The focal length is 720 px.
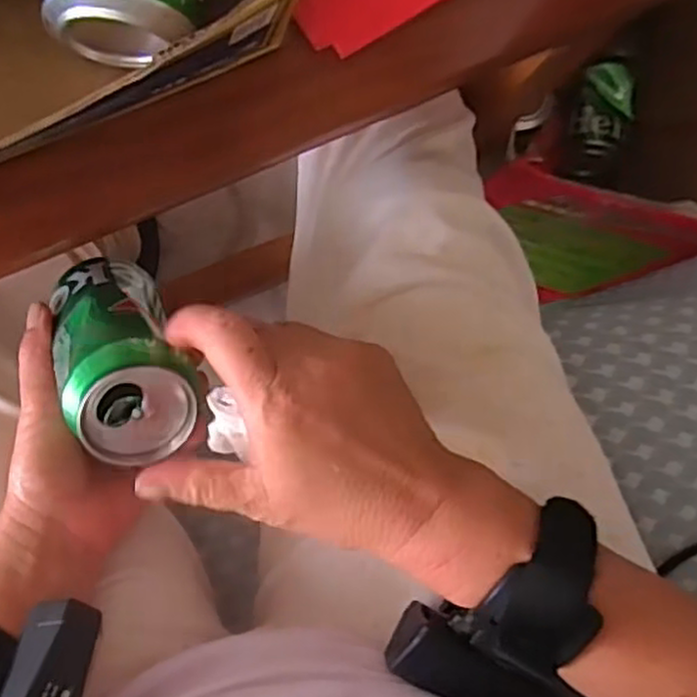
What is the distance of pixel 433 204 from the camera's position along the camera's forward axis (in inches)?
15.91

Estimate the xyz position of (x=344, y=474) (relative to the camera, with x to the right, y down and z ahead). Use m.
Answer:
(-0.004, 0.051, 0.285)

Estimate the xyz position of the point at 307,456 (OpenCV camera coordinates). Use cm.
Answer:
(-1.8, 4.3, 28.0)

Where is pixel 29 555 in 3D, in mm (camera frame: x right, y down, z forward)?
(-150, 98, 307)

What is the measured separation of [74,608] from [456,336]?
0.725 ft

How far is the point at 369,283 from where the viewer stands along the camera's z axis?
385mm

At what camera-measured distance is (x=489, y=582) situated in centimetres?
28.6

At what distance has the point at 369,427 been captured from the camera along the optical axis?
0.290m

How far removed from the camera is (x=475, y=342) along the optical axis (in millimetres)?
377

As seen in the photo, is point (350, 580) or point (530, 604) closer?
point (530, 604)

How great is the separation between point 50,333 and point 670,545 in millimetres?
360

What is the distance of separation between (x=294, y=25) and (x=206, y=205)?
47.8cm

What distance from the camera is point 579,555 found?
29.3 cm

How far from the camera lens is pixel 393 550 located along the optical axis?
0.948 feet

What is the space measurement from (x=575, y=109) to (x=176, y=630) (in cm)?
71.2

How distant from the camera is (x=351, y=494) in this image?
0.937ft

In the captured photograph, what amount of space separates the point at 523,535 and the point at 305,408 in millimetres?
96

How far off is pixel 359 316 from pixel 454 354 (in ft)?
0.166

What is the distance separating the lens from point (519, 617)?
278mm
